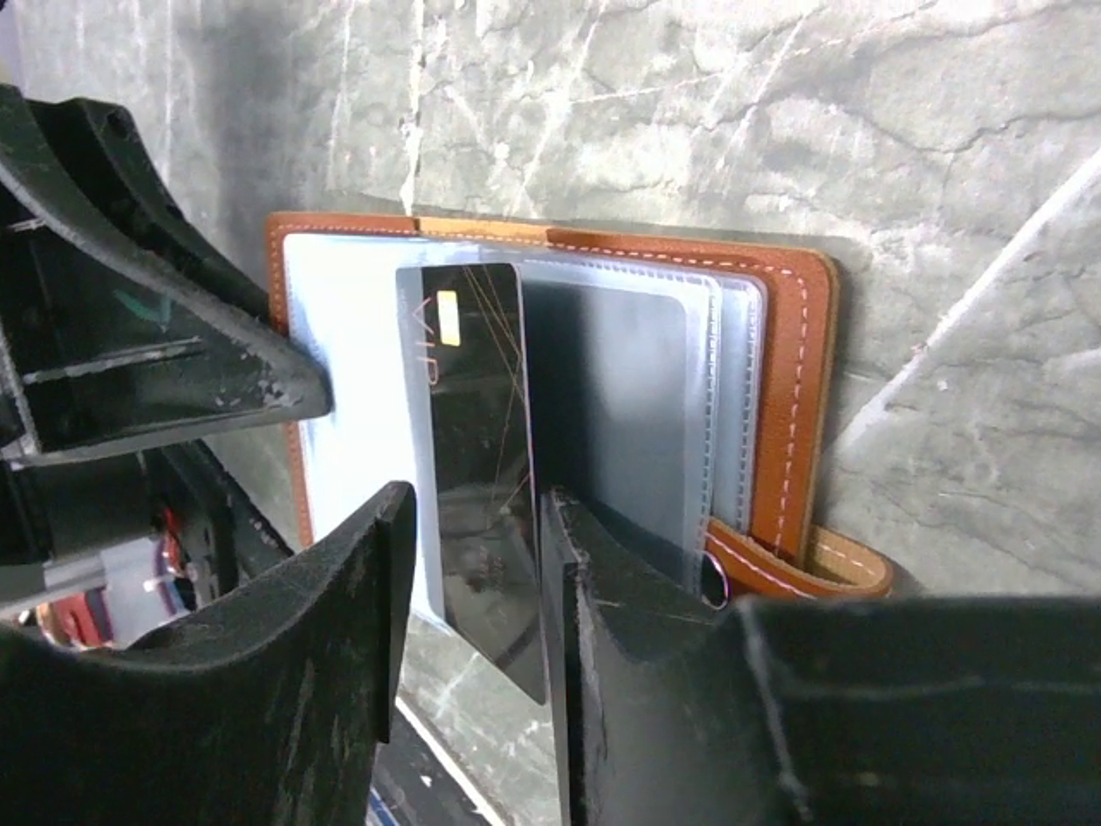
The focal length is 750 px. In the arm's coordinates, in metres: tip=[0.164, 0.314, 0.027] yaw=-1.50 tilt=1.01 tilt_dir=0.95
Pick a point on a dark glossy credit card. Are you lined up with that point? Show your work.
Dark glossy credit card: at (470, 396)
Spot straight below the gripper: (499, 496)
Offset right in the picture ≈ -0.007 m
Offset up in the picture ≈ 0.021 m
Picture right, in the arm's axes = (cos(yaw), sin(yaw)) = (cos(-1.50), sin(-1.50)) = (0.071, -0.997)
Picture up, in the arm's axes = (-sin(yaw), cos(yaw)) = (0.997, 0.071)
Move = offset right × picture right + offset up × picture up = -0.007 × (0.071, -0.997) + 0.021 × (0.997, 0.071) = (0.020, 0.008) m
Goal = tip + move = (0.164, 0.314) + (0.020, 0.008) = (0.184, 0.322) m
Distance to move = √(0.020² + 0.008²) = 0.022 m
Lined up (within 0.02 m)? 0.022 ≥ 0.02, so no
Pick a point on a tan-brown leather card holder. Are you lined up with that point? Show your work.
Tan-brown leather card holder: at (792, 345)
Spot straight below the gripper: (499, 496)
Offset right in the picture ≈ 0.054 m
Offset up in the picture ≈ 0.039 m
Picture right, in the arm's axes = (cos(yaw), sin(yaw)) = (cos(-1.50), sin(-1.50)) = (0.071, -0.997)
Picture up, in the arm's axes = (-sin(yaw), cos(yaw)) = (0.997, 0.071)
Move = offset right × picture right + offset up × picture up = 0.054 × (0.071, -0.997) + 0.039 × (0.997, 0.071) = (0.043, -0.051) m
Goal = tip + move = (0.164, 0.314) + (0.043, -0.051) = (0.207, 0.263) m
Distance to move = √(0.043² + (-0.051)²) = 0.067 m
Lined up (within 0.02 m)? 0.067 ≥ 0.02, so no
